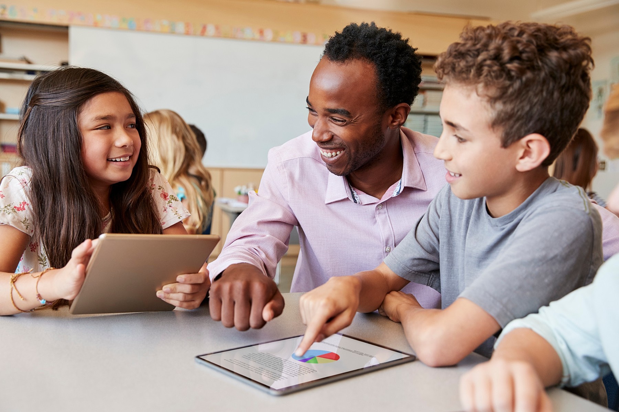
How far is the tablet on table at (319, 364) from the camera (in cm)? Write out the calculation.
Opposite edges: (197, 361), (415, 358)
Real span ≈ 31.9 cm
Span in the image = √((415 - 197)² + (361 - 358)²) = 218 px
Focal length ≈ 530 px
Distance from the camera = focal length · real span / span in the image = 530 · 31.9 / 218 = 77.6 cm
